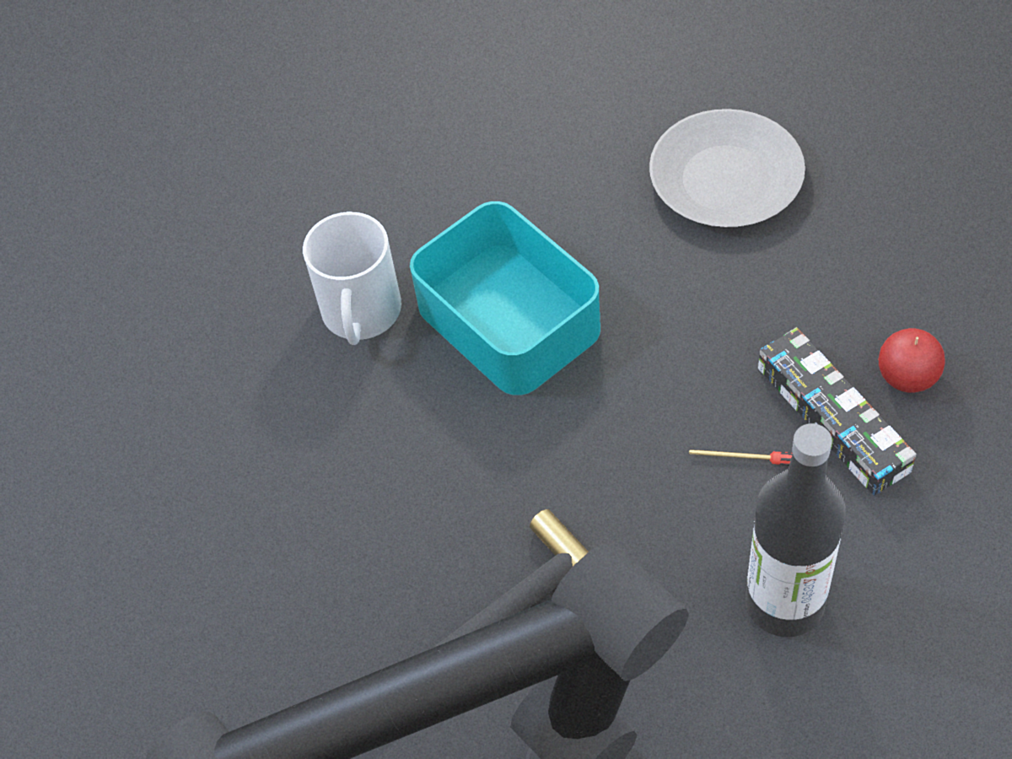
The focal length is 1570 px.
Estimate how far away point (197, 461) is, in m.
1.644
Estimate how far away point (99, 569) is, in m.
1.582
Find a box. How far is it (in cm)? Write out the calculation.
Position in the image: (837, 411)
Opposite edges: (773, 342), (899, 479)
Apparent size = √((899 - 773)² + (479 - 342)²) = 186 px
Actual size ≈ 19.2 cm
Distance from the camera = focal length · actual size / apparent size = 1570 · 19.2 / 186 = 162.1 cm
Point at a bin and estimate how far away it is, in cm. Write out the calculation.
Position in the image: (507, 297)
Opposite edges: (440, 233), (574, 358)
Apparent size = √((574 - 440)² + (358 - 233)²) = 183 px
Actual size ≈ 20.0 cm
Distance from the camera = focal length · actual size / apparent size = 1570 · 20.0 / 183 = 171.6 cm
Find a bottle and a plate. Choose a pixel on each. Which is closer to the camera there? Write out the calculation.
Bottle: pixel (795, 540), depth ≈ 132.9 cm
Plate: pixel (727, 168), depth ≈ 180.3 cm
Compare the depths: 132.9 < 180.3
Answer: bottle
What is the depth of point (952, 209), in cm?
175.1
